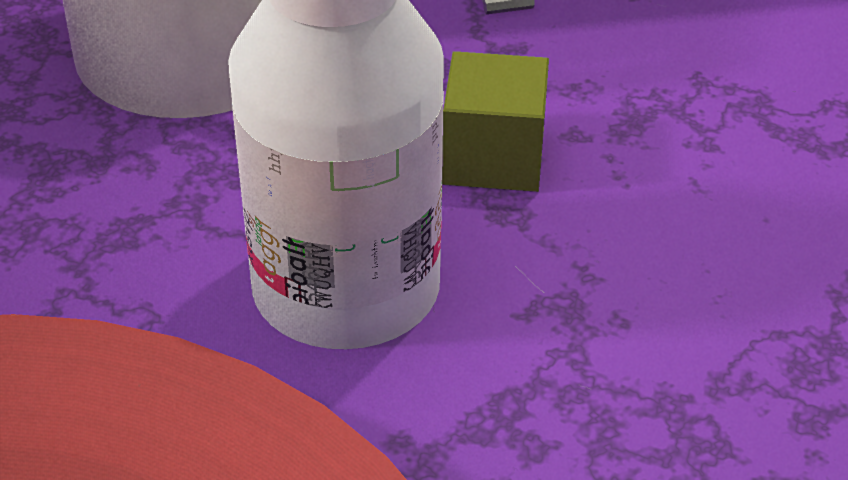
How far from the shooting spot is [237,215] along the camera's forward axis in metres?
0.42

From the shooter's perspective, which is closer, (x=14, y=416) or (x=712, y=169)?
(x=14, y=416)

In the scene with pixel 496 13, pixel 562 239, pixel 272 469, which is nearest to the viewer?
pixel 272 469

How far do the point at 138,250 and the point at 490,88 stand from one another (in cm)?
10.7

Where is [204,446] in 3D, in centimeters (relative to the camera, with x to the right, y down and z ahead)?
(-5.0, 4.7, 34.6)

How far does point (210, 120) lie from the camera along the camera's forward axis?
0.46 m

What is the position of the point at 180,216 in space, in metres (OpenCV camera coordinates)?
(-0.068, -0.007, 0.425)

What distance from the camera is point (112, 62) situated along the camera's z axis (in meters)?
0.45

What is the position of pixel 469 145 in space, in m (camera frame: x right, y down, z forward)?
(0.013, -0.026, 0.424)

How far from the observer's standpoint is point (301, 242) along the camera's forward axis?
0.36 meters

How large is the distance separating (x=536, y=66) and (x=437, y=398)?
108 mm

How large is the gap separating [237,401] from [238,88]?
0.07 meters

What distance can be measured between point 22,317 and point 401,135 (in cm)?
10.3

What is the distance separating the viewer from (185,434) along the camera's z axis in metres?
0.35

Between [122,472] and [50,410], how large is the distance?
2.4 centimetres

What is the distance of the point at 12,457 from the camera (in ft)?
1.15

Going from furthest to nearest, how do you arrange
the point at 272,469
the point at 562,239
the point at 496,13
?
the point at 496,13 > the point at 562,239 > the point at 272,469

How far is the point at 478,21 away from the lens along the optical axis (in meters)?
0.49

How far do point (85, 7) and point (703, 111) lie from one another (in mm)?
187

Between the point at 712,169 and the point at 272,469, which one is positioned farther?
the point at 712,169

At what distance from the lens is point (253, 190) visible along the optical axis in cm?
36.5

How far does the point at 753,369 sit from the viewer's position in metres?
0.38

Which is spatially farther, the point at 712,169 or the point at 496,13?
the point at 496,13
